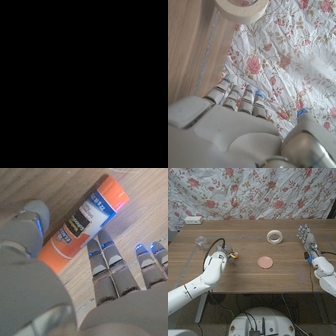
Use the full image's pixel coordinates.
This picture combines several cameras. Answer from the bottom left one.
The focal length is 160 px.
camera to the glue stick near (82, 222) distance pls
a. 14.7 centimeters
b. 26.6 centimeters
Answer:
a.
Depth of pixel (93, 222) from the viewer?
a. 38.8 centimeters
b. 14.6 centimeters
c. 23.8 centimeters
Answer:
b.
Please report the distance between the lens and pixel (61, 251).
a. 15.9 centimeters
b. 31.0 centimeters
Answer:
a.
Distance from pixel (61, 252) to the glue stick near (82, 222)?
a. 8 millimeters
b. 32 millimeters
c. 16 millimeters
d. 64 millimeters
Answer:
b.
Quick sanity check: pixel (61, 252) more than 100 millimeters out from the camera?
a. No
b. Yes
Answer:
b.
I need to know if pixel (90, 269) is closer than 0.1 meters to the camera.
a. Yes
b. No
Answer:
b.
